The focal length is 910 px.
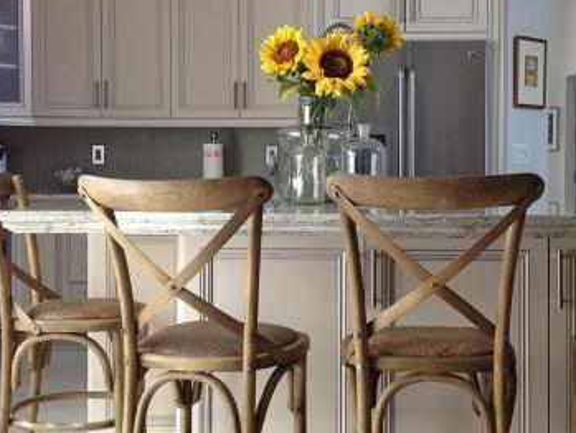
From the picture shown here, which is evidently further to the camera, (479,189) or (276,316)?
(276,316)

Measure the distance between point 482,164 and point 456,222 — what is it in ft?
10.0

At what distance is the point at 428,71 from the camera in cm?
506

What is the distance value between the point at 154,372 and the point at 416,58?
115 inches

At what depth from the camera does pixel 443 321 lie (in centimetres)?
241

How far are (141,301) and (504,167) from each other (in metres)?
2.89

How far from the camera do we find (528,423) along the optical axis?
7.95ft

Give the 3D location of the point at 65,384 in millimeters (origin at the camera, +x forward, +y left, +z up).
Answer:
(4265, 1023, -769)

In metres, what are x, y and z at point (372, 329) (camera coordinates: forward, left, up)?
(1.94, -0.18, -0.24)

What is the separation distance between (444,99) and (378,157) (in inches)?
98.8

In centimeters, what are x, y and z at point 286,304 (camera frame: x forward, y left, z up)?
(247, 0, -24)

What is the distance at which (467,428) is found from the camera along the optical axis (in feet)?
7.99

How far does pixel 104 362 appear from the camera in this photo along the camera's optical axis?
262 centimetres

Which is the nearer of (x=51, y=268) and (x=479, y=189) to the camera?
(x=479, y=189)

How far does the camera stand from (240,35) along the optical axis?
537cm

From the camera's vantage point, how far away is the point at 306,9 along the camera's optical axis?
5318 mm

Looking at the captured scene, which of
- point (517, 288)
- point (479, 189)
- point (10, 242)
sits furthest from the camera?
point (10, 242)

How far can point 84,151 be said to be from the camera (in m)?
5.77

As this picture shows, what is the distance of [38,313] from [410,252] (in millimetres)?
1046

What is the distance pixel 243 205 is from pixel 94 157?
4012 mm

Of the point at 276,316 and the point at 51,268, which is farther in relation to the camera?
the point at 51,268

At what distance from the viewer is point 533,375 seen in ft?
7.94

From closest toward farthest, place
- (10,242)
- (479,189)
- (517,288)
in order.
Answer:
(479,189), (517,288), (10,242)
